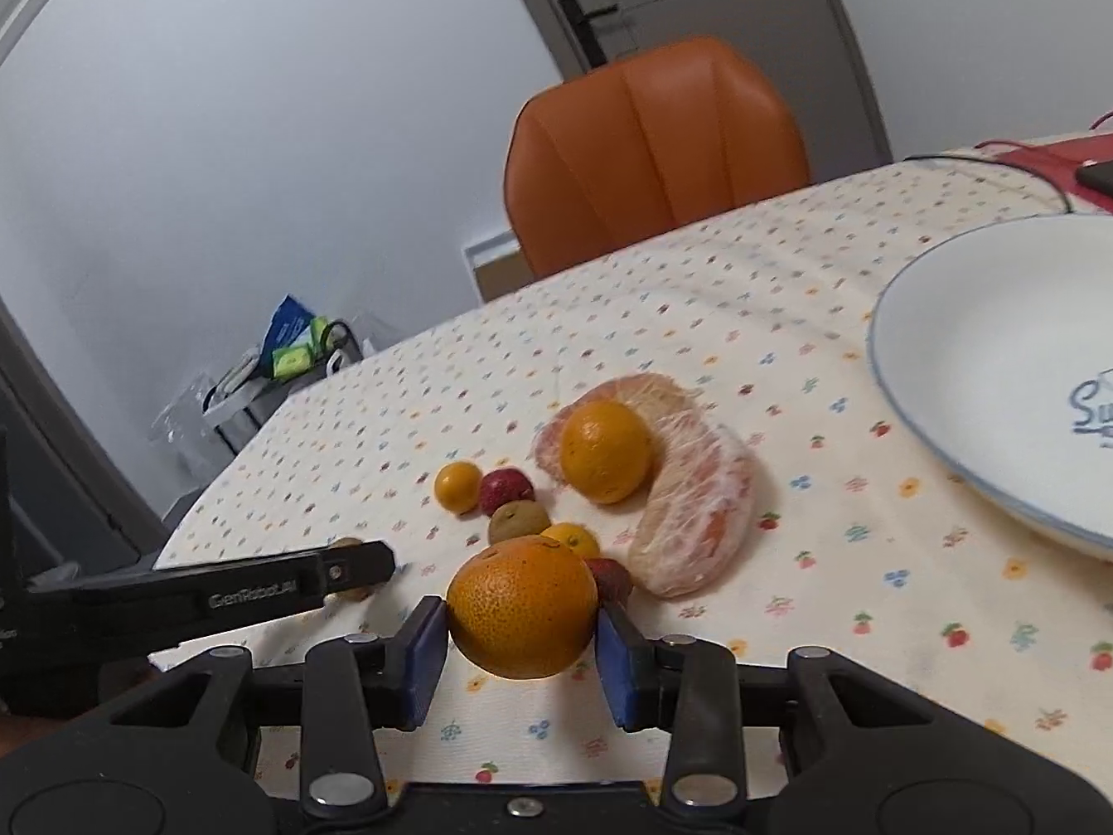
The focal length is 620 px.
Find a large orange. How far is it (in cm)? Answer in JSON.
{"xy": [523, 603], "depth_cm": 12.3}
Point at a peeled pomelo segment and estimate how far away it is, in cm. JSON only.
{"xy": [703, 494], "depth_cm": 19.7}
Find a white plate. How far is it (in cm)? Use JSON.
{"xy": [1020, 344], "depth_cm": 18.6}
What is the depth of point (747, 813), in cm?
5.4
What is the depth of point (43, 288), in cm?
201.7
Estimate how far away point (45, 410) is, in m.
2.19
